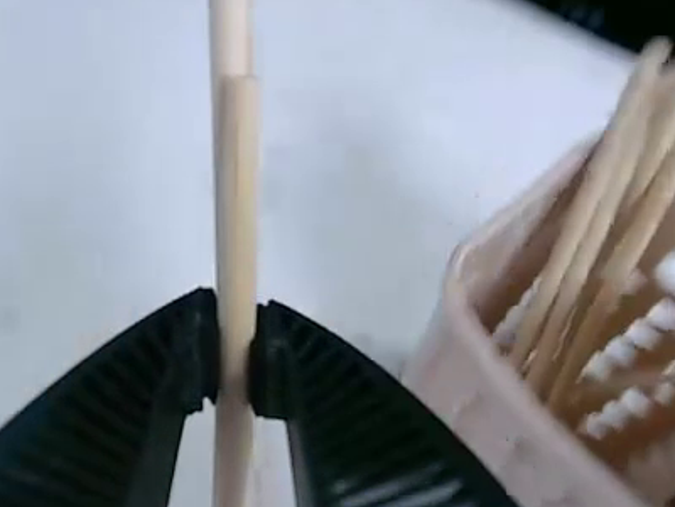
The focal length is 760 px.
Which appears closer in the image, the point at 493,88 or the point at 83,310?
the point at 83,310

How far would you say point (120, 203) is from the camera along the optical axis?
1.206 ft

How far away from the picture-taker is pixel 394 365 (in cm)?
34.7

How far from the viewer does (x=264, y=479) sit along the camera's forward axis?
0.319 meters

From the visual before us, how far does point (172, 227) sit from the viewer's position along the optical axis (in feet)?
1.197

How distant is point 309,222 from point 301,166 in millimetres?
32

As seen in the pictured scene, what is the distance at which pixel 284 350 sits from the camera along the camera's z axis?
0.123 meters

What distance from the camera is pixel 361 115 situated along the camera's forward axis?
0.406 metres

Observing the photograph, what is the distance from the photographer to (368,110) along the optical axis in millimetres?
407

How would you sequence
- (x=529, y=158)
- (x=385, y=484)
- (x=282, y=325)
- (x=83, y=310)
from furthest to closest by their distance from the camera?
(x=529, y=158)
(x=83, y=310)
(x=282, y=325)
(x=385, y=484)

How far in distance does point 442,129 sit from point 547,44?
3.44 inches

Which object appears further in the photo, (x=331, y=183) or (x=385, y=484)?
(x=331, y=183)

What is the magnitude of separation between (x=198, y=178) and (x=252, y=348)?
253mm

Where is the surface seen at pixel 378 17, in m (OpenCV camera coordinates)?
(0.024, -0.135, 0.438)

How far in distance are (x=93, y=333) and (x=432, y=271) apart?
16.0 cm

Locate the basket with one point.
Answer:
(491, 386)

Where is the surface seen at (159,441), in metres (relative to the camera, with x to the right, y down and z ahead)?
(-0.024, 0.026, 0.104)

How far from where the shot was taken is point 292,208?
376 millimetres
